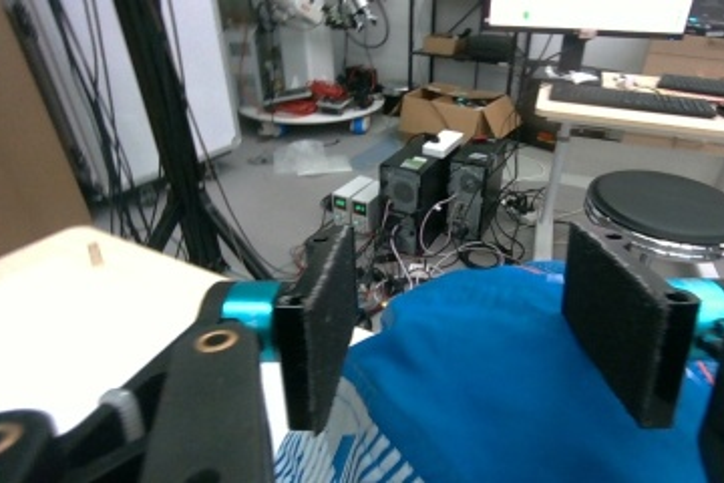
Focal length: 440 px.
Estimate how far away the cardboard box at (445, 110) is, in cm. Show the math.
Physical size ≈ 68.3 cm
Edge pixels: (403, 108), (518, 116)
Size in pixels = √((518 − 403)² + (116 − 108)²) = 115 px
Depth = focal length × physical size ÷ size in pixels = 440 × 68.3 ÷ 115 = 261.3 cm
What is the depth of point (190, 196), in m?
1.349
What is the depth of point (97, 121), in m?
1.060
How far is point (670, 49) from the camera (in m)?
1.907
